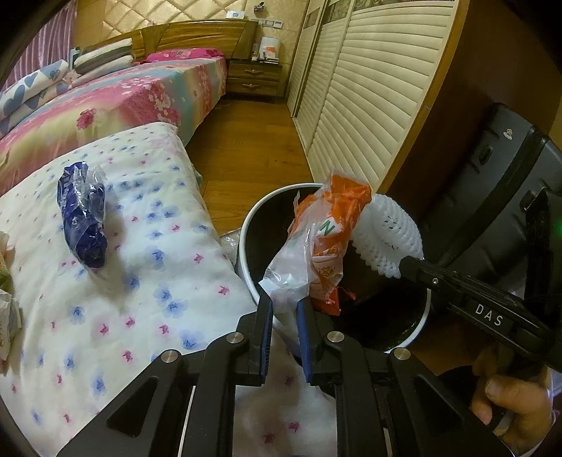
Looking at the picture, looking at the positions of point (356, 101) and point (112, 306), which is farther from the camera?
point (356, 101)

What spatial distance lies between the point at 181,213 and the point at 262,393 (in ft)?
0.474

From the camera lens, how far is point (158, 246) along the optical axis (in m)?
0.141

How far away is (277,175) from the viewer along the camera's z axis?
1146 millimetres

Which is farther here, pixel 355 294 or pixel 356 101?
pixel 356 101

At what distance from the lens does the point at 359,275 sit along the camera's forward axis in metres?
0.192

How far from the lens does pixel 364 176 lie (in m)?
0.630

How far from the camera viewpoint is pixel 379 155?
1.763 ft

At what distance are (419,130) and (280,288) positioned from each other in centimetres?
48.9

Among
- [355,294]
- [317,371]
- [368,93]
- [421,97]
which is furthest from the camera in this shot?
[368,93]

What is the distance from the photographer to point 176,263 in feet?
0.441

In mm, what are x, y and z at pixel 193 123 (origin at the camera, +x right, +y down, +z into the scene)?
(-423, -530, 825)

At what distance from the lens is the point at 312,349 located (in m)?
0.072

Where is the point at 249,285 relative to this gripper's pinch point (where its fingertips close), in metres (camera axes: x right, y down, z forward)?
(-0.025, -0.003, 0.015)

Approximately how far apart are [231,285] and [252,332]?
2.50 inches

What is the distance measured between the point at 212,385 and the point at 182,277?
93 mm

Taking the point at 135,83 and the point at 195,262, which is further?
the point at 135,83

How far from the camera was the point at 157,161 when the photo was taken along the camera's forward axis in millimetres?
192

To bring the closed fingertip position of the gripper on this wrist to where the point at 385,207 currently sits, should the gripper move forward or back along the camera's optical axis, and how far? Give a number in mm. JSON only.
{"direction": "forward", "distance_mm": 44}

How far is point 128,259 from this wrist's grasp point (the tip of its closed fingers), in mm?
120

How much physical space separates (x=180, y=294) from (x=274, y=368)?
74 mm

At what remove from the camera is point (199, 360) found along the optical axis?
6.8 cm

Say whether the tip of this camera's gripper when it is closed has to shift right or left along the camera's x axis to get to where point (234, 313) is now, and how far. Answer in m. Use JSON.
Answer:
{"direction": "left", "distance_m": 0.032}

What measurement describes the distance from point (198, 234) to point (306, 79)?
1.502 metres

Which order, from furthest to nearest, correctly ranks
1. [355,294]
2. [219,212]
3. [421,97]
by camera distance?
[219,212] > [421,97] > [355,294]

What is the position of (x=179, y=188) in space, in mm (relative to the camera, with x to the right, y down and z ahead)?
(-98, -47, 180)

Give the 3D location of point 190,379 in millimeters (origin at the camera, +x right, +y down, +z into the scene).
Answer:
(-34, 50, 61)
